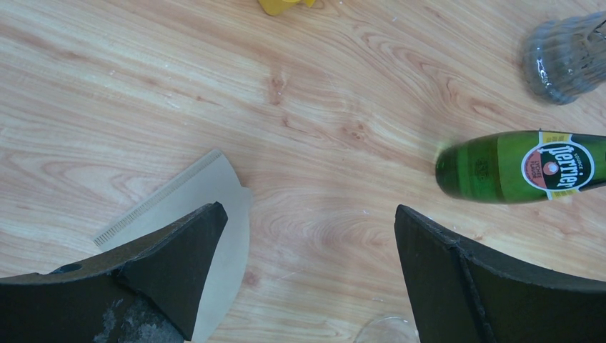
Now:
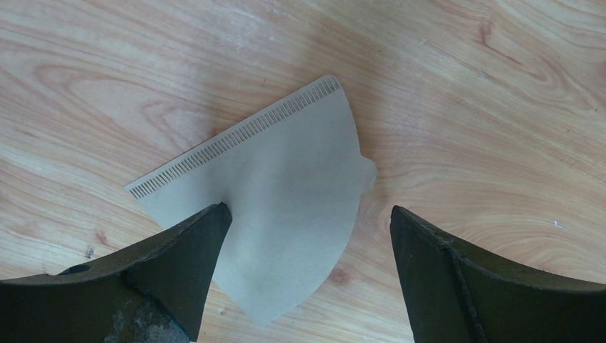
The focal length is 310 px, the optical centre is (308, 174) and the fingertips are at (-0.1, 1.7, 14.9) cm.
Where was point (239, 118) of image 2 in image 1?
[170, 177]
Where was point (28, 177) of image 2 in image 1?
[14, 241]
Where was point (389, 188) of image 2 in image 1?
[265, 206]
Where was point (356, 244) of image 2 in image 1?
[256, 249]
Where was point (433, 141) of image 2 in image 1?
[279, 174]
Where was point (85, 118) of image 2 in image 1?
[71, 191]
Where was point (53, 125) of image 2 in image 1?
[46, 199]
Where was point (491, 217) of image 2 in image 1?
[329, 214]
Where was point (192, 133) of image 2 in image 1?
[142, 190]
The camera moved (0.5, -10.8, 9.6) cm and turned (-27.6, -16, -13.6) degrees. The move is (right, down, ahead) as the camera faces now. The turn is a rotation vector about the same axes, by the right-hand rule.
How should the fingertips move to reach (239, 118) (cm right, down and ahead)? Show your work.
In image 1: (170, 177)
Lens distortion: small
Corrected for the turn = (170, 177) rotated by (27.6, 16, 13.6) degrees = (275, -3)
Parallax in y = -3 - 118 = -121 px
Pixels from centre = -3 - 174 = -177 px
Depth = (focal length * move down - pixels from centre * move ahead) / parallax = (310 * (-10.8) - (-177) * 9.6) / (-121) = (-3348 - (-1699.2)) / (-121) = -1648.8 / (-121) = 13.6 cm
Right of the camera = (x - centre x) * depth / focal length = (239 - 308) * 13.6 / 310 = -3.0 cm
Down from the camera = (y - centre y) * depth / focal length = (118 - 174) * 13.6 / 310 = -2.5 cm
From the fingertips = (right, down, depth) - fingertips = (-3.0, -2.5, 13.6) - (-0.1, 1.7, 14.9) = (-2.9, -4.2, -1.3) cm
If I closed now, would that point be between the fingertips? no
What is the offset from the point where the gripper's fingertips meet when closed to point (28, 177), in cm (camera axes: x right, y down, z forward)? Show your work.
In image 1: (14, 241)
Lens distortion: small
Corrected for the turn = (14, 241) rotated by (27.6, 16, 13.6) degrees = (146, 37)
Parallax in y = 37 - 177 = -140 px
Pixels from centre = 37 - 174 = -137 px
Depth = (focal length * move down - pixels from centre * move ahead) / parallax = (310 * (-10.8) - (-137) * 9.6) / (-140) = (-3348 - (-1315.2)) / (-140) = -2032.8 / (-140) = 14.5 cm
Right of the camera ≈ -13.3 cm
Down from the camera ≈ 0.2 cm
From the fingertips = (right, down, depth) - fingertips = (-13.3, 0.2, 14.5) - (-0.1, 1.7, 14.9) = (-13.2, -1.5, -0.4) cm
If I closed now, would that point be between the fingertips? no
